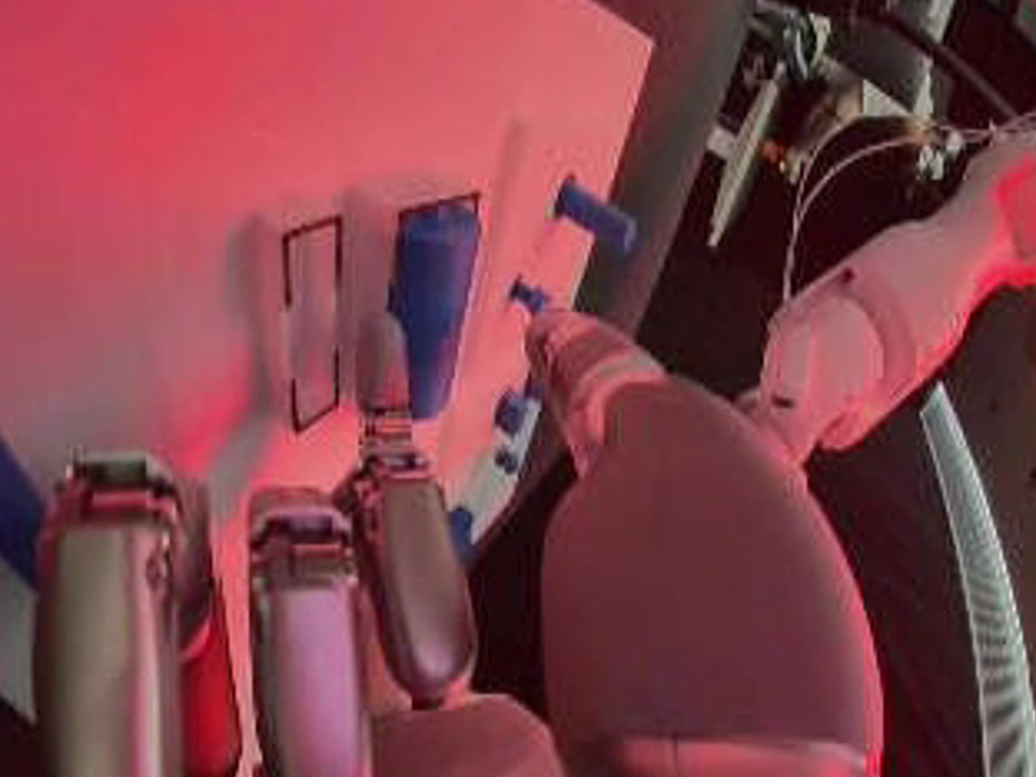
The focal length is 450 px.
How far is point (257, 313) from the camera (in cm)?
11.7
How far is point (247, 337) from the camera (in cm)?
11.7
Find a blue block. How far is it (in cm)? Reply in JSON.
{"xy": [609, 227], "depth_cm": 21.7}
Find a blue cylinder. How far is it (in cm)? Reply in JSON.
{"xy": [439, 247], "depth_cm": 12.8}
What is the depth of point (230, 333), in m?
0.112
